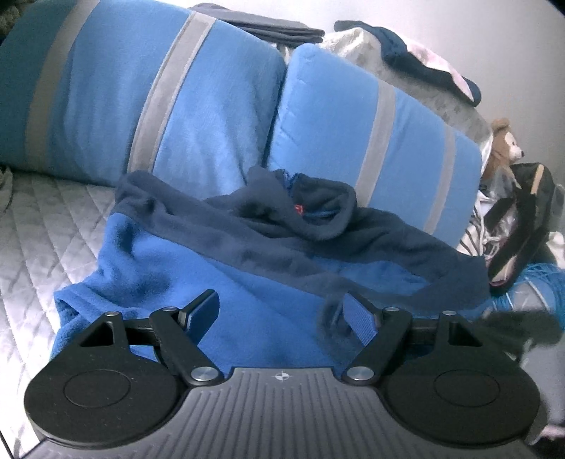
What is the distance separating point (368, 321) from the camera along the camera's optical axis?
3.94 inches

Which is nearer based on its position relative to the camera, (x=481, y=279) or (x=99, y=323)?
(x=99, y=323)

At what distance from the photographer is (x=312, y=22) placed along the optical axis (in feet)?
1.822

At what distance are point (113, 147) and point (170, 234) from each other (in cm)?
19.0

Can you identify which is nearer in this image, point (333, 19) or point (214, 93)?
point (214, 93)

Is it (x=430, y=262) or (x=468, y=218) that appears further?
(x=468, y=218)

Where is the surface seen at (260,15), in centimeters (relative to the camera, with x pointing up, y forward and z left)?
(61.1, 52.7, 5.8)

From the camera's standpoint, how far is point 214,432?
41 millimetres

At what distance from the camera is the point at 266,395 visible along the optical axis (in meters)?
0.053

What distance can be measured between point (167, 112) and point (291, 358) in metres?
0.352

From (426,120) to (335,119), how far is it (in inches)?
9.19

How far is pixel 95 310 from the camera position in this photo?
16.5 centimetres

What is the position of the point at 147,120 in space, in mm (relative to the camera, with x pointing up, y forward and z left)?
(168, 315, 193)

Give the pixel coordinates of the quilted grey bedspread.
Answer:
(45, 226)

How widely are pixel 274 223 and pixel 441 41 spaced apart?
0.917 m

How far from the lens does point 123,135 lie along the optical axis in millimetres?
308

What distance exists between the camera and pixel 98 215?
301mm

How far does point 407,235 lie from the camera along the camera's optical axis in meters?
0.462

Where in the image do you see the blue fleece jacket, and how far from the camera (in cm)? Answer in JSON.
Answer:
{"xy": [247, 282], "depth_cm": 26.0}
